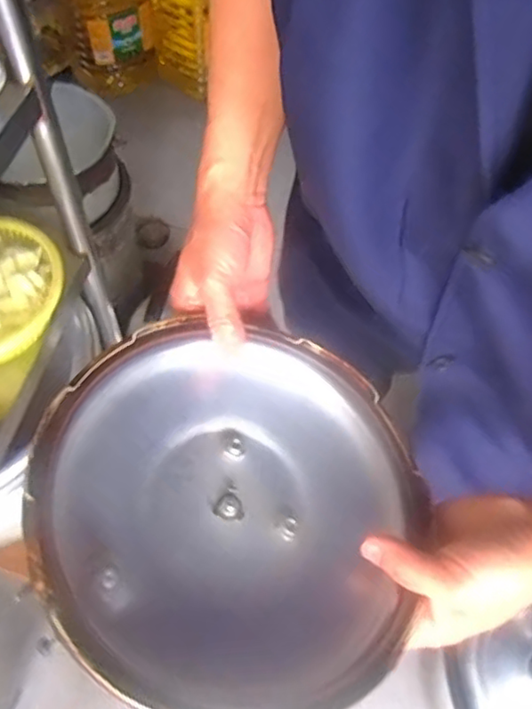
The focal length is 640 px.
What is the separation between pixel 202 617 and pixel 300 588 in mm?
67

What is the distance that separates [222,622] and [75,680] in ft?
2.72

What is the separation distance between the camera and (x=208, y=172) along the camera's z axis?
0.47m

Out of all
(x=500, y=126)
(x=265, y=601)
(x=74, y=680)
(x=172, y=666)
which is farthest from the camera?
(x=74, y=680)

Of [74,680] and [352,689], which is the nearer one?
[352,689]

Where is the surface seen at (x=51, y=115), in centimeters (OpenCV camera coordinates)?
(-24.7, -27.5, 70.2)

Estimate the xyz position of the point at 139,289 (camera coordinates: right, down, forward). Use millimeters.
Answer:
(-277, -145, 1383)

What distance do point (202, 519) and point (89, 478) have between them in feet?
0.27

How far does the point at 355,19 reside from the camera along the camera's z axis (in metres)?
0.25

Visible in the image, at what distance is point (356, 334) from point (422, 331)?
3.87 inches

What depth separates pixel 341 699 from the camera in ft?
1.25

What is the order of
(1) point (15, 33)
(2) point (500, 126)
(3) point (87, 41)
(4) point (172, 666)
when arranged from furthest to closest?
(3) point (87, 41) > (1) point (15, 33) > (4) point (172, 666) > (2) point (500, 126)

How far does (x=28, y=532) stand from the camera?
1.247 feet

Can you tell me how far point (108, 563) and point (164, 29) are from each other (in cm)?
169.2

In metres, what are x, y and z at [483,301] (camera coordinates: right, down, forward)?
(0.123, -0.031, 0.357)

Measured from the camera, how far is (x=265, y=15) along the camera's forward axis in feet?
1.40

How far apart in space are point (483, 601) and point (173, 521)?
7.93 inches

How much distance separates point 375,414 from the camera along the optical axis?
19.85 inches

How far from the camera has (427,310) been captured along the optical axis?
0.42 metres

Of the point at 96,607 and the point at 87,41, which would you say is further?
the point at 87,41

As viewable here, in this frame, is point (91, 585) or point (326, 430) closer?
point (91, 585)

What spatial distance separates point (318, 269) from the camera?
523 mm

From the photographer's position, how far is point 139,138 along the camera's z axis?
184.2 cm
